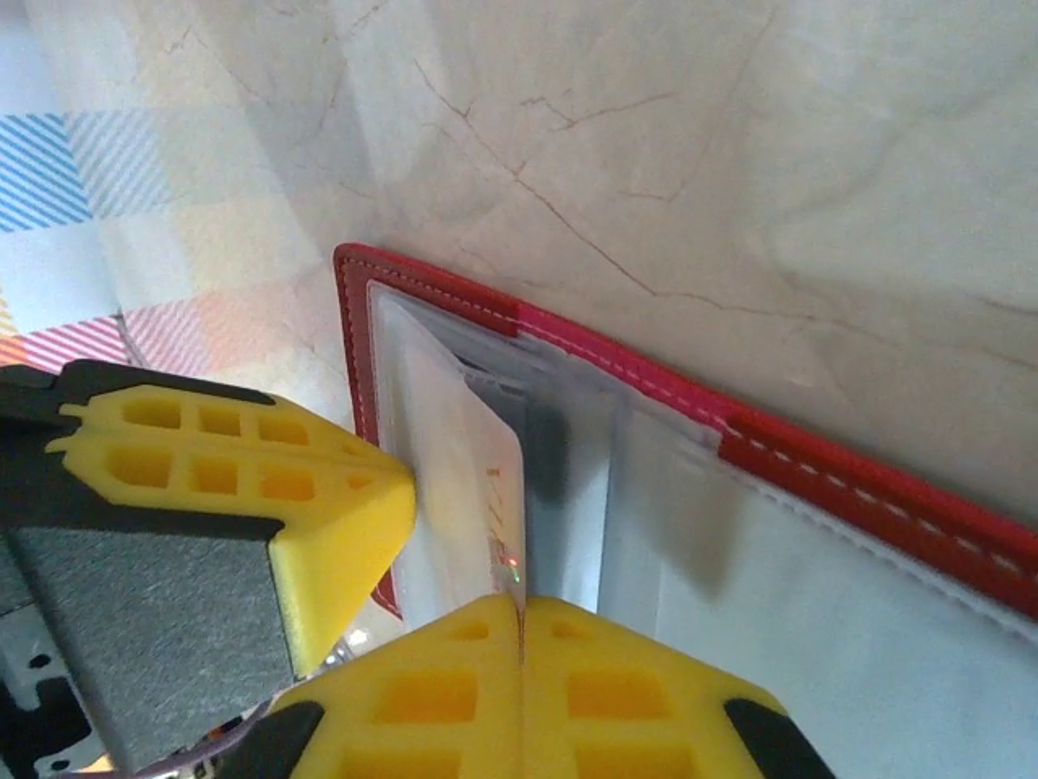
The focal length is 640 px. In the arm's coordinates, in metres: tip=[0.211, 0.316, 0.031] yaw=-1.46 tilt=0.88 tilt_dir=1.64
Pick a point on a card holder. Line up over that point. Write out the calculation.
Card holder: at (905, 672)
Spot straight below the gripper: (595, 585)
Gap right in the picture ≈ 0.042 m
Gap up in the picture ≈ 0.017 m (as if seen from straight overhead; perspective puts the point's pixel below the landing spot)
Picture right, in the arm's axes = (cos(yaw), sin(yaw)) = (cos(-1.46), sin(-1.46)) = (0.111, -0.994)
Picture up, in the arm's axes = (-sin(yaw), cos(yaw)) = (0.994, 0.111)
Move = gap right * picture right + gap up * picture up = 0.042 * (0.111, -0.994) + 0.017 * (0.994, 0.111) = (0.022, -0.040) m
New position = tip + move = (0.211, 0.316) + (0.022, -0.040) = (0.233, 0.276) m
Length of the move = sqrt(0.022^2 + (-0.040)^2) = 0.046 m
Lined up before moving (within 0.02 m)? 0.046 >= 0.02, so no
